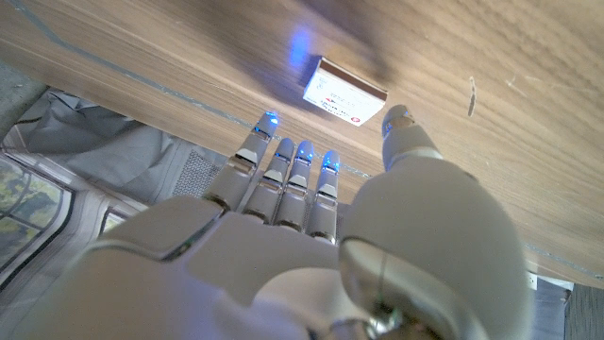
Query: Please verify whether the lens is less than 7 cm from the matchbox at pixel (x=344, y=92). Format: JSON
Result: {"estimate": false}
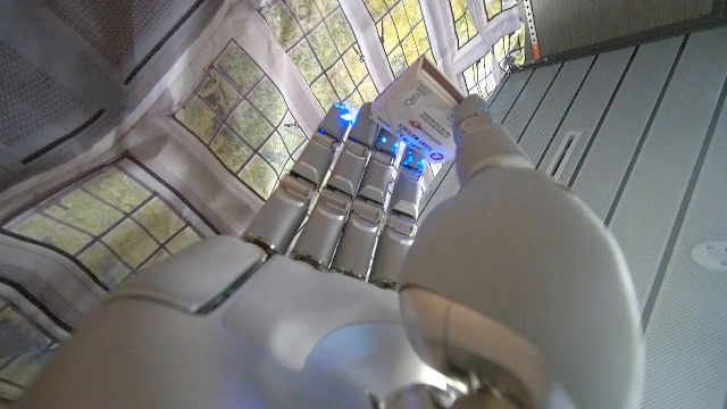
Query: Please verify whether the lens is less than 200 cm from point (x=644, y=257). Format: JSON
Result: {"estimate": true}
